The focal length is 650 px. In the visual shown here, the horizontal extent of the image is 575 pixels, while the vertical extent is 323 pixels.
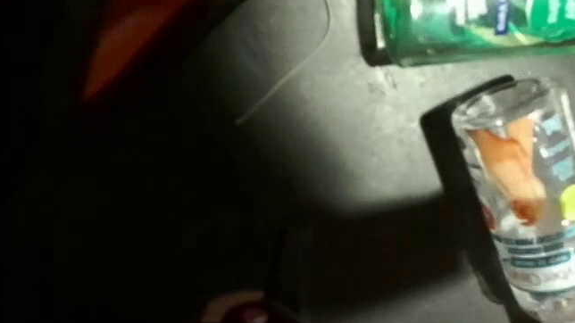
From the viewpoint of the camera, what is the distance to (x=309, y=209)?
207mm

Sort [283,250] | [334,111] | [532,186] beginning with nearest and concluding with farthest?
[283,250]
[532,186]
[334,111]

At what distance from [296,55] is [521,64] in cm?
7.7

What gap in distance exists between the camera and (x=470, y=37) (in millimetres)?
181

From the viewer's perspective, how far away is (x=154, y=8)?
0.177 meters

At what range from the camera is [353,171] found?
0.682 feet

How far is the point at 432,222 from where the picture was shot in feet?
0.709

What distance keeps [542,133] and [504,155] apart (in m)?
0.012

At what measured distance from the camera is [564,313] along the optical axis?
20.0 centimetres

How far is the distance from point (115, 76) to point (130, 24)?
0.016 m

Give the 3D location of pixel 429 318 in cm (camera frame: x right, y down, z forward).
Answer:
(4.9, 5.5, 22.1)

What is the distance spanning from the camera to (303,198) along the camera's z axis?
207 millimetres

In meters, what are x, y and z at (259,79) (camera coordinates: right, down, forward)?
(-0.008, -0.024, 0.198)

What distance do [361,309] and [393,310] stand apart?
1.2cm

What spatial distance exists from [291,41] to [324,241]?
2.50 inches

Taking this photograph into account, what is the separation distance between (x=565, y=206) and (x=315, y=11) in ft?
0.309

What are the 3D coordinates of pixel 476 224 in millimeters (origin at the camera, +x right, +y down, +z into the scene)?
(65, 22, 219)

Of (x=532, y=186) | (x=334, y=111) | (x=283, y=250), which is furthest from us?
(x=334, y=111)

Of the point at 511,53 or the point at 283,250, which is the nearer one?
the point at 283,250

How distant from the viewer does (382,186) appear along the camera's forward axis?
0.691 ft

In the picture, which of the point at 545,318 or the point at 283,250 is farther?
the point at 545,318

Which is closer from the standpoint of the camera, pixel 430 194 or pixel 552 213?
pixel 552 213

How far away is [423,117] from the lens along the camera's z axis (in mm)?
209
